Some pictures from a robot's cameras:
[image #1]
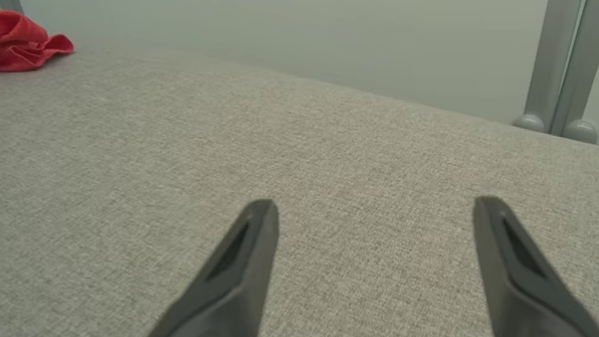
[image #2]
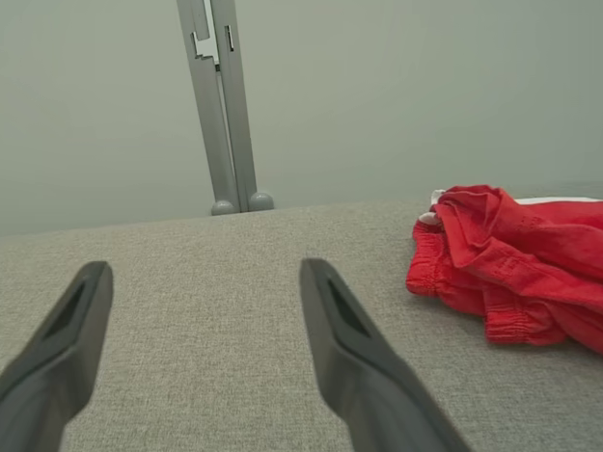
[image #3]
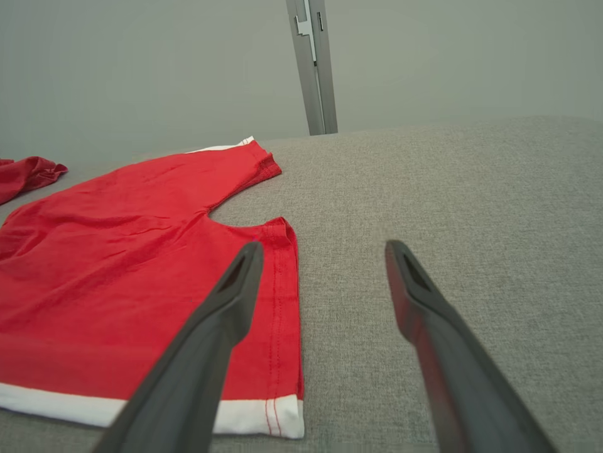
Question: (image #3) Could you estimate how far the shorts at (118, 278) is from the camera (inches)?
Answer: 10in

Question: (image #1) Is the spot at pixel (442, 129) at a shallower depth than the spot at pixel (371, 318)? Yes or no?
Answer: No

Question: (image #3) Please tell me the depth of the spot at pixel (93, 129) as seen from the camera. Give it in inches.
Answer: 30in

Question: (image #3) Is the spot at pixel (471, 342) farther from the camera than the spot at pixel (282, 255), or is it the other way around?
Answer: The spot at pixel (282, 255)

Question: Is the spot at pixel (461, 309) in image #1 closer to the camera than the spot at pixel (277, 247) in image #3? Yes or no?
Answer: Yes

